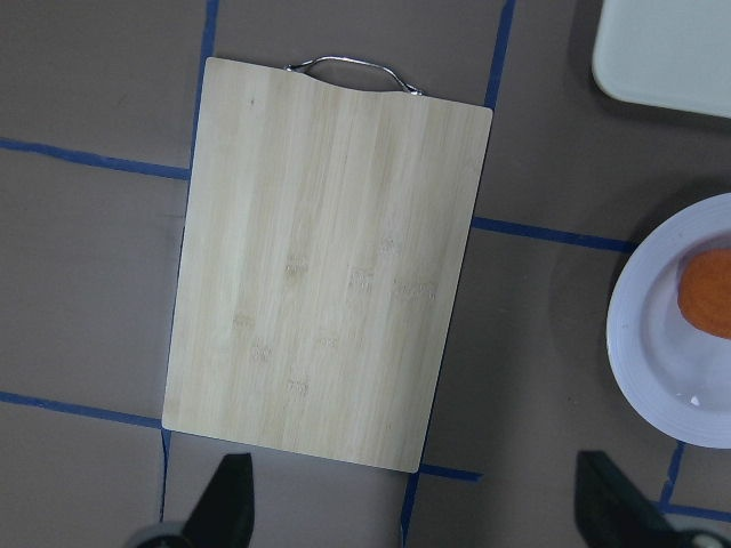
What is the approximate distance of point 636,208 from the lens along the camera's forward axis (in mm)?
460

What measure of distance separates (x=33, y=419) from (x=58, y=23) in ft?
1.186

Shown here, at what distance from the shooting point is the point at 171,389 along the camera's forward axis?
0.487 metres

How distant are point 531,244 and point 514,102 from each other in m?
0.123

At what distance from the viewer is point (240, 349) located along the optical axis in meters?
0.478

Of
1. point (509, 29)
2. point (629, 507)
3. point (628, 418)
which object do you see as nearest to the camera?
point (629, 507)

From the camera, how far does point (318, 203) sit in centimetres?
45.4

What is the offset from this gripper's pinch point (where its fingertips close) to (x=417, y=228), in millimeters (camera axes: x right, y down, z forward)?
(30, -98, 296)

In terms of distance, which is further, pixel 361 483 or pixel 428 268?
pixel 361 483

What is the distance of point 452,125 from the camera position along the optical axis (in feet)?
1.450

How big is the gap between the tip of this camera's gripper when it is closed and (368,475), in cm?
37.2

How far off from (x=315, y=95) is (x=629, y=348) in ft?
1.122

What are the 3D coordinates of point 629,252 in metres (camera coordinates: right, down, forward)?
(0.231, -0.021, 0.467)

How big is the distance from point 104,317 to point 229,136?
0.204 metres

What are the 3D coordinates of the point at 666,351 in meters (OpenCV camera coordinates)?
(0.265, 0.067, 0.471)

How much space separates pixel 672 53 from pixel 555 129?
0.109 m

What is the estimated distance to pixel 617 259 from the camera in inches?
18.45

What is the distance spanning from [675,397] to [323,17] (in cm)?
44.6

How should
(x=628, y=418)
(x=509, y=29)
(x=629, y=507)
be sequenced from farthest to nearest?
(x=628, y=418)
(x=509, y=29)
(x=629, y=507)

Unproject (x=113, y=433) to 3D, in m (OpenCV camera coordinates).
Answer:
(-0.244, 0.151, 0.507)

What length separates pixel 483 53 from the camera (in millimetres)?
439

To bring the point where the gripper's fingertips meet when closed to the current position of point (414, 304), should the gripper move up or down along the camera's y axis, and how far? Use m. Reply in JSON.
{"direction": "up", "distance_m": 0.033}

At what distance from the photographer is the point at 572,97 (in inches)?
17.47

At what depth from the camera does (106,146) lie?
1.509 feet

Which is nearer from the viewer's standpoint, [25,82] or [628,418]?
[25,82]

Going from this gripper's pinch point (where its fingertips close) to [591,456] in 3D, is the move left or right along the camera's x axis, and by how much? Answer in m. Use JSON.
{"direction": "right", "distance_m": 0.046}

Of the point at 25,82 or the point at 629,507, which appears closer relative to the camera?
the point at 629,507
